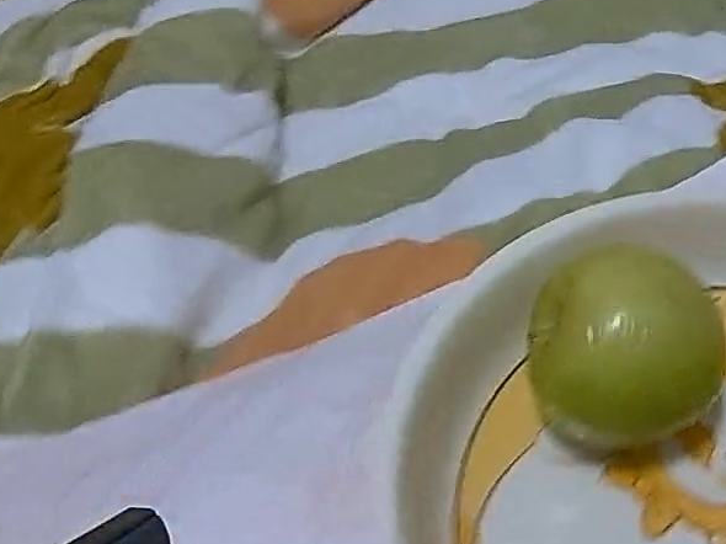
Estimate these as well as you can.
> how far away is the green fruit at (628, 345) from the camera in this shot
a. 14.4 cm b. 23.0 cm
b
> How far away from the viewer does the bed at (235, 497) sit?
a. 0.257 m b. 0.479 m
a
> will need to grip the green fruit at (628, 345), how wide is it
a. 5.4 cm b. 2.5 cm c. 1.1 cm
a
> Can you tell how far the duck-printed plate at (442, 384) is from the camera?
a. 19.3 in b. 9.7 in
b
